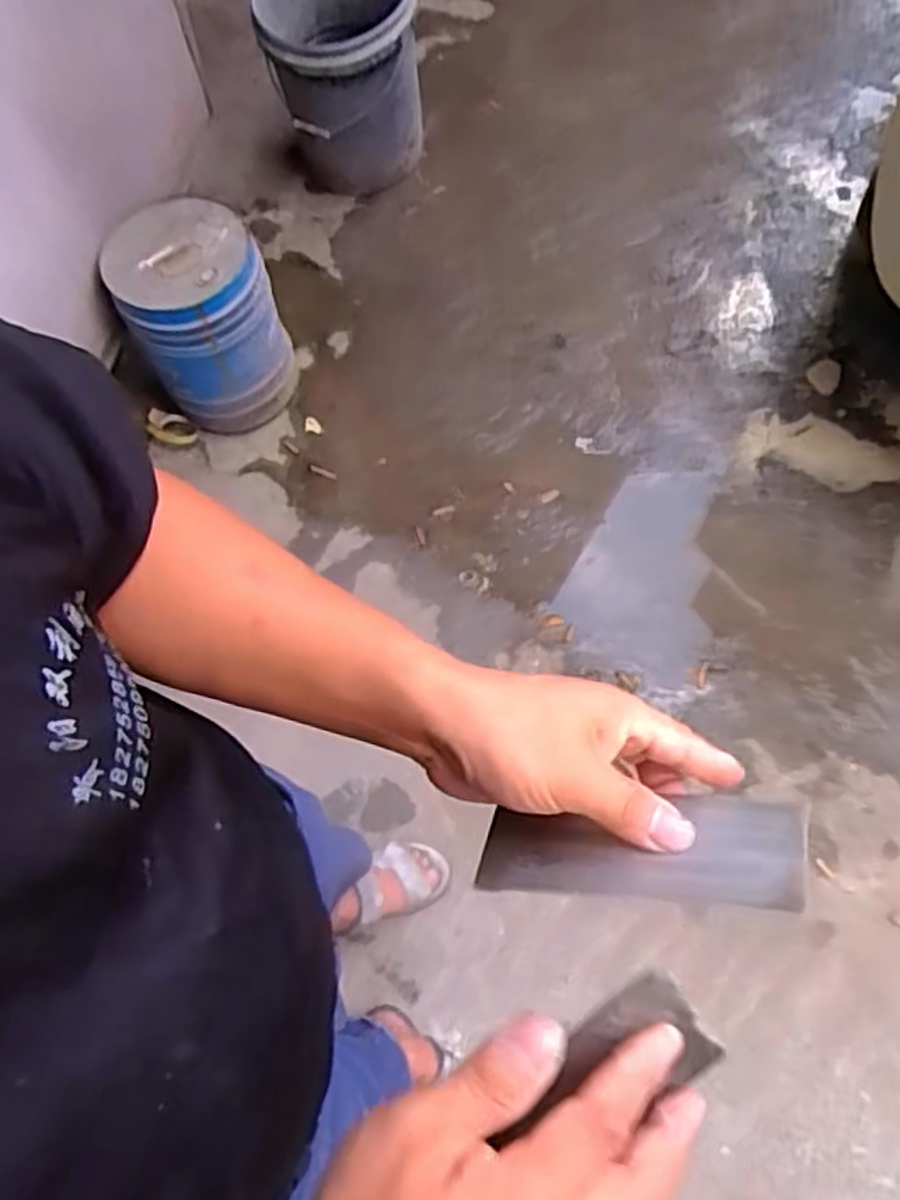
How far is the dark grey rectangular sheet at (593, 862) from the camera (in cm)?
36.6
